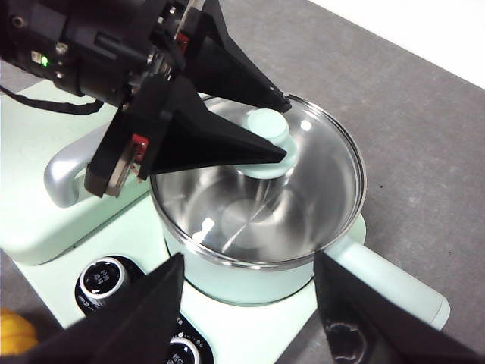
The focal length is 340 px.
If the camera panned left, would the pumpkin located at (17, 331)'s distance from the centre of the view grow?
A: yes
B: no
B: no
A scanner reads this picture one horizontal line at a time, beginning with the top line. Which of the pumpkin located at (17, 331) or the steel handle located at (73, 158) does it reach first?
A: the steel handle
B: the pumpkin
A: the steel handle
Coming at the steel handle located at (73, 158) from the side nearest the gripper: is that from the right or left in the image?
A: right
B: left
A: right
